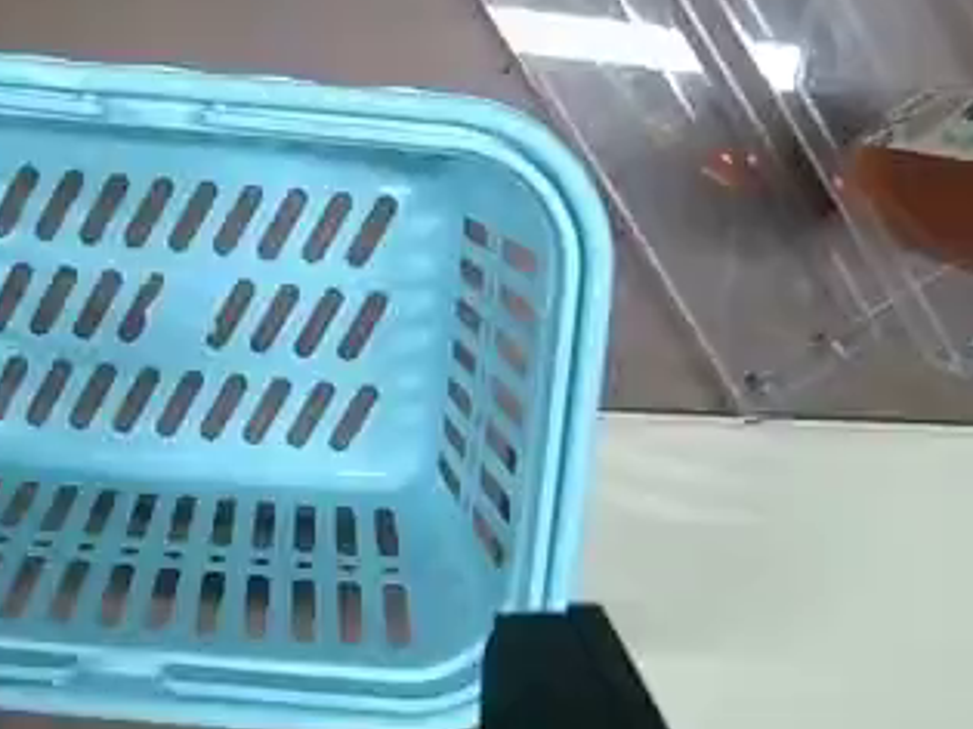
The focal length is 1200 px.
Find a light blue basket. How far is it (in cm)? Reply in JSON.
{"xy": [186, 378], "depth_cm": 59.6}
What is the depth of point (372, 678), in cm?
44.3
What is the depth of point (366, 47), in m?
0.576
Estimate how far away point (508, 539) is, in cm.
44.9
